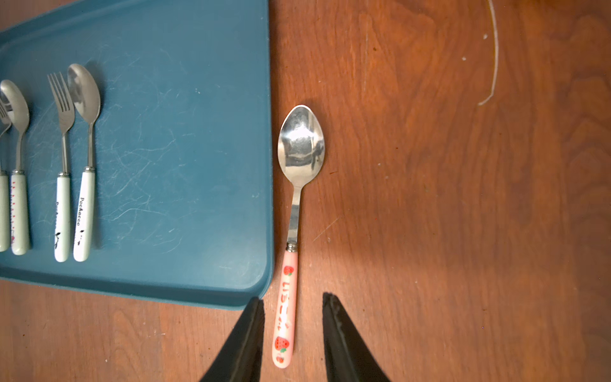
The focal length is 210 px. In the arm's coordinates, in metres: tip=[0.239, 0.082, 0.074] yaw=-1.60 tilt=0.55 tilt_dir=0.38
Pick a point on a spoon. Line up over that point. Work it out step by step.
Spoon: pixel (300, 139)
Going straight down, the gripper lands at: (317, 266)
Gap right in the image ≈ -0.009 m
Gap up in the image ≈ 0.083 m
Image right, in the arm's axes = (cos(yaw), sin(yaw)) = (cos(-1.60), sin(-1.60)) = (-0.029, -1.000)
Image up, in the arm's axes = (-sin(yaw), cos(yaw)) = (1.000, -0.029)
Move = gap right · image right + gap up · image up = -0.009 · (-0.029, -1.000) + 0.083 · (1.000, -0.029) = (0.083, 0.007) m
Goal = tip + move = (0.239, 0.082) + (0.083, 0.007) = (0.322, 0.089) m
Distance to move = √(0.083² + 0.007²) = 0.083 m
Lined up to begin with (within 0.02 m)? 0.083 ≥ 0.02, so no
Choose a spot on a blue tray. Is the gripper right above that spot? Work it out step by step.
Blue tray: pixel (177, 57)
Going straight down, the gripper lands at: (317, 266)
Gap right in the image ≈ -0.124 m
Gap up in the image ≈ 0.159 m
Image right, in the arm's axes = (cos(yaw), sin(yaw)) = (cos(-1.60), sin(-1.60)) = (-0.029, -1.000)
Image up, in the arm's axes = (-sin(yaw), cos(yaw)) = (1.000, -0.029)
Move = gap right · image right + gap up · image up = -0.124 · (-0.029, -1.000) + 0.159 · (1.000, -0.029) = (0.163, 0.119) m
Goal = tip + move = (0.239, 0.082) + (0.163, 0.119) = (0.402, 0.201) m
Distance to move = √(0.163² + 0.119²) = 0.202 m
Lined up (within 0.02 m)? 0.202 ≥ 0.02, so no
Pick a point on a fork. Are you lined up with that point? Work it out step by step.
Fork: pixel (60, 92)
Going straight down, the gripper lands at: (317, 266)
Gap right in the image ≈ -0.268 m
Gap up in the image ≈ 0.146 m
Image right, in the arm's axes = (cos(yaw), sin(yaw)) = (cos(-1.60), sin(-1.60)) = (-0.029, -1.000)
Image up, in the arm's axes = (-sin(yaw), cos(yaw)) = (1.000, -0.029)
Move = gap right · image right + gap up · image up = -0.268 · (-0.029, -1.000) + 0.146 · (1.000, -0.029) = (0.154, 0.264) m
Goal = tip + move = (0.239, 0.082) + (0.154, 0.264) = (0.393, 0.346) m
Distance to move = √(0.154² + 0.264²) = 0.306 m
Lined up (within 0.02 m)? 0.306 ≥ 0.02, so no
